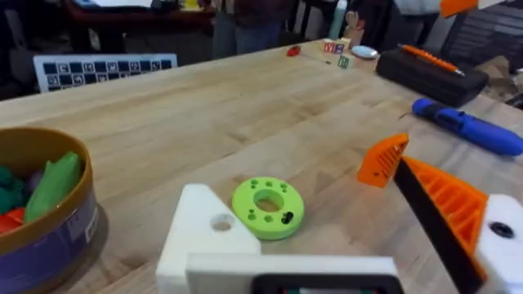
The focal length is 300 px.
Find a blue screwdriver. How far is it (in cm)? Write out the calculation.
Position in the image: (466, 126)
Edges: (463, 138), (472, 116)
Span in pixels = sqrt((472 - 463)^2 + (138 - 116)^2) = 24 px
Actual span: about 4.8 cm
Distance from the camera = focal length * actual span / span in pixels = 300 * 4.8 / 24 = 60.0 cm
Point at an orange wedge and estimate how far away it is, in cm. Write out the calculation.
Position in the image: (382, 160)
Edges: (370, 185), (392, 135)
Span in pixels = sqrt((392 - 370)^2 + (185 - 135)^2) = 55 px
Actual span: about 8.1 cm
Distance from the camera = focal length * actual span / span in pixels = 300 * 8.1 / 55 = 44.2 cm
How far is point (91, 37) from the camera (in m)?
2.265
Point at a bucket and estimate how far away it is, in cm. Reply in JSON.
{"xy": [56, 240], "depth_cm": 23.7}
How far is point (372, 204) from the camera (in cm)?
41.5
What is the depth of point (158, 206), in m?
0.360
